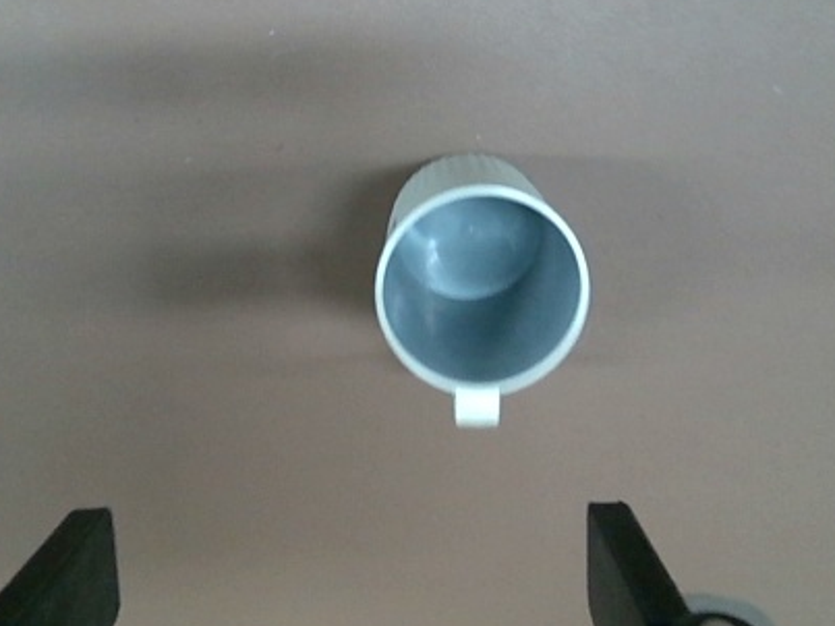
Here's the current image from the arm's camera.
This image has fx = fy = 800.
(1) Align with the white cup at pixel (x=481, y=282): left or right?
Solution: right
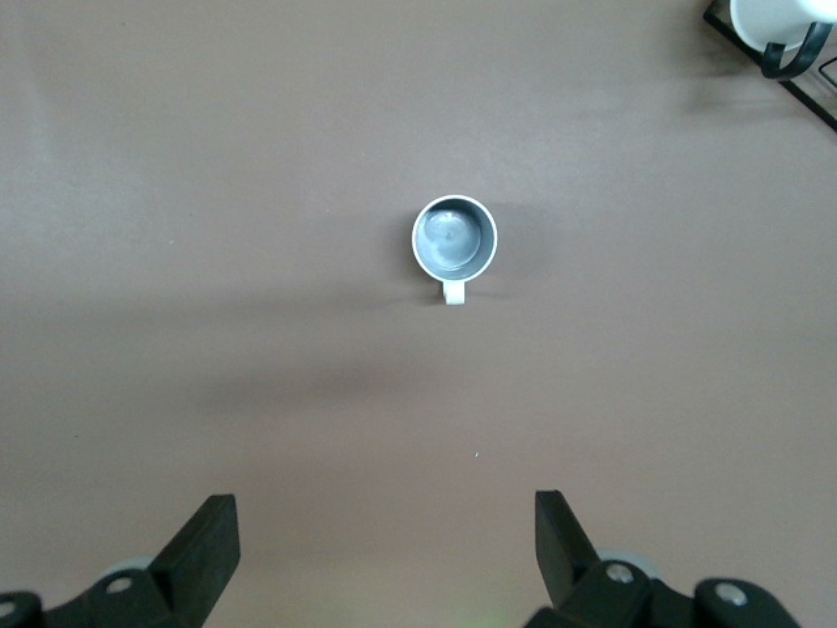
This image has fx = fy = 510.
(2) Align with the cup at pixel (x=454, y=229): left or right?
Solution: right
